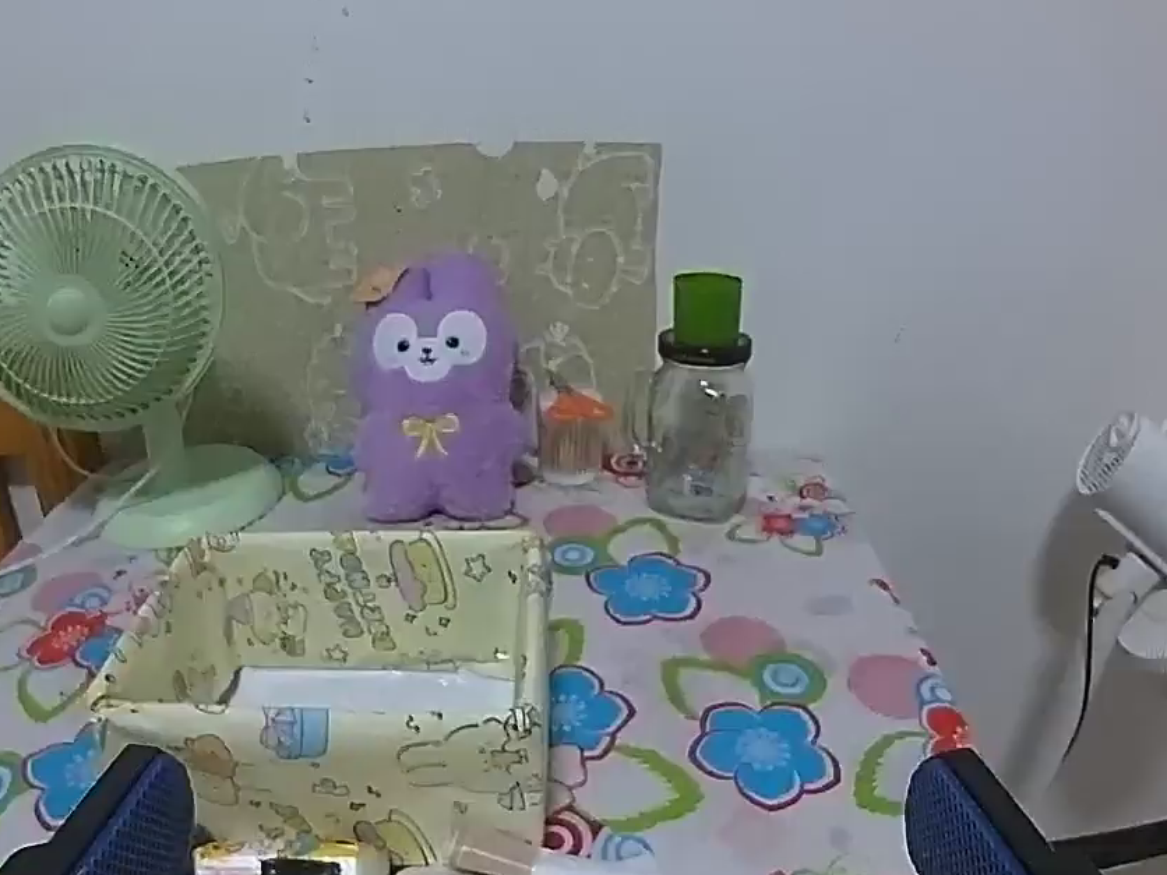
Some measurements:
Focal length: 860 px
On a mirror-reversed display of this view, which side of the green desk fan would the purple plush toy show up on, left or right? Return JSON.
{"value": "left"}
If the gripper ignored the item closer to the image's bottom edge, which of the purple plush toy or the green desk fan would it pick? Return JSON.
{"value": "the green desk fan"}
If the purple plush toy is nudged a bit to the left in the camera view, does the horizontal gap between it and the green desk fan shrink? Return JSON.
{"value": "yes"}
